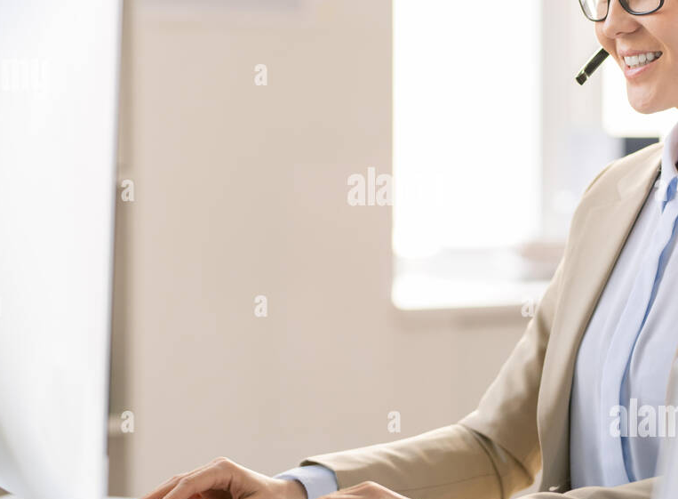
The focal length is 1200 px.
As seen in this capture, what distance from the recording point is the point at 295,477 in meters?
1.29

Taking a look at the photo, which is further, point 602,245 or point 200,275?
point 200,275

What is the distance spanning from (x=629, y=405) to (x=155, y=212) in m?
1.65

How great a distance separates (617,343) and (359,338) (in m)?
1.66

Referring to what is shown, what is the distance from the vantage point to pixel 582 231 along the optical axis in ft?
5.16

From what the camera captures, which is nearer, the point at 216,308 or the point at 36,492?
the point at 36,492

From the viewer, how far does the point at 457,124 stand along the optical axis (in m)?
3.25

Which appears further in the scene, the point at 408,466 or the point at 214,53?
the point at 214,53

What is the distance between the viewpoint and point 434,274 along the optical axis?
334 centimetres

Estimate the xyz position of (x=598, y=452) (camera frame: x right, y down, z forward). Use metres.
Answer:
(0.31, 0.24, 1.41)

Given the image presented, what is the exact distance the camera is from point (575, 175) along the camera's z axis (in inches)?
134

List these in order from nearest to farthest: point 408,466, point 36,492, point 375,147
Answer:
1. point 36,492
2. point 408,466
3. point 375,147

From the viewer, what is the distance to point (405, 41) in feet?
10.5

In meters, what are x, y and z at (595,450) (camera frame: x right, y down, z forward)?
(0.31, 0.24, 1.42)

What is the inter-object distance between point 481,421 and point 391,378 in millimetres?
1551

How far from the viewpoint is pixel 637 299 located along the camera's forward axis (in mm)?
1407

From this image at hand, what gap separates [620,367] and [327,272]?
1650 millimetres

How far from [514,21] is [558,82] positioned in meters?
0.22

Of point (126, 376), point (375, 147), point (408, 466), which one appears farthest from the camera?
point (375, 147)

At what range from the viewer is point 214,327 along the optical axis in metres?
2.88

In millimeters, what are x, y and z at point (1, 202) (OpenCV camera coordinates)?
(-265, -37, 953)

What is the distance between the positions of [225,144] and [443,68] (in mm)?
705

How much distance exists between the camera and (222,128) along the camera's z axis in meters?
2.86
